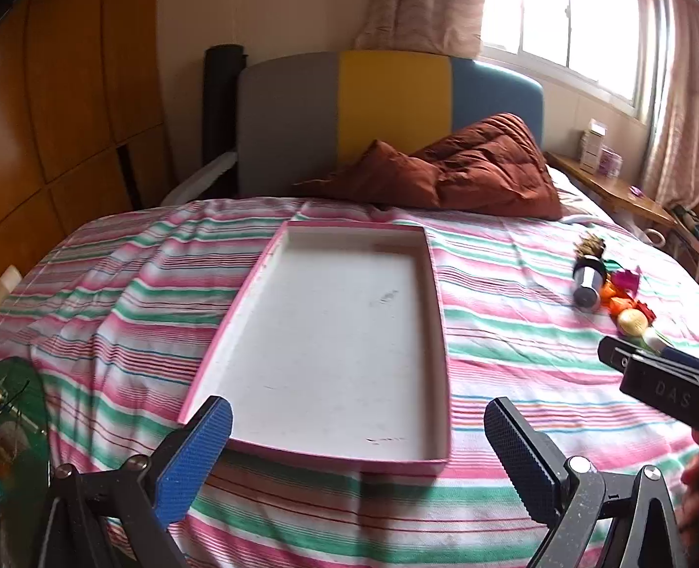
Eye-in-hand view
Operator: From where this photo was taken, how far away is the shallow pink-rimmed box lid at 435,311? Report lengths in m.
Robot: The camera is 0.274 meters from the shallow pink-rimmed box lid at 435,311.
Operator: With pixel 252,517 as zero, what's the depth of pixel 342,97? Report lengths in m.
Robot: Just about 0.735 meters.
Operator: By how much does the camera's distance to pixel 381,562 exceed its distance to pixel 535,462? Report lengths in m.
Robot: 0.064 meters.
